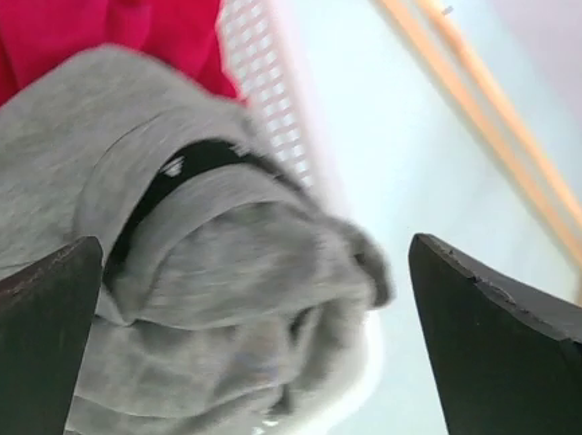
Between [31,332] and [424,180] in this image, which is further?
[424,180]

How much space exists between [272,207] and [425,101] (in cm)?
39.4

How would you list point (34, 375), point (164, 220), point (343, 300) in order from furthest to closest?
point (343, 300) > point (164, 220) > point (34, 375)

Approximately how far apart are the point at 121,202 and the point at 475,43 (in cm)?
54.5

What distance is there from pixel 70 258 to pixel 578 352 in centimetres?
10.3

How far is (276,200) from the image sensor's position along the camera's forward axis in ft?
0.66

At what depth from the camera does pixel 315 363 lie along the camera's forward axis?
0.825 ft

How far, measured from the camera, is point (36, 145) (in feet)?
0.64

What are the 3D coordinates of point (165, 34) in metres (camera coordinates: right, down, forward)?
(-0.072, -0.105, 0.292)

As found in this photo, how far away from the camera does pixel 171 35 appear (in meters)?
0.29

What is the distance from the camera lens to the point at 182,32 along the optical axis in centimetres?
30.0

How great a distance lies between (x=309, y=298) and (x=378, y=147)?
320 millimetres

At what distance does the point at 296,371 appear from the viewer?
0.797 ft

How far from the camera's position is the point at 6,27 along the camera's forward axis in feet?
0.64

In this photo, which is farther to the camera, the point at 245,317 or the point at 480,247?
the point at 480,247

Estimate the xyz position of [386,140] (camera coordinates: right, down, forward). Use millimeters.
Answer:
(91, -75, 507)

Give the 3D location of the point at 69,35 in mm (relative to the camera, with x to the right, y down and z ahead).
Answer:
(-90, -73, 202)

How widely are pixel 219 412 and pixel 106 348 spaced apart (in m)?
0.05

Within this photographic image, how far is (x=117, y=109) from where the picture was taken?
0.20 m

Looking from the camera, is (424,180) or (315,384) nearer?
(315,384)

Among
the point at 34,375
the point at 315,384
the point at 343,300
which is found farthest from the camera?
the point at 315,384

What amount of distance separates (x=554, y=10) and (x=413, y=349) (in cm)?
43.4

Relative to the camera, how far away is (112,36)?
21.5cm
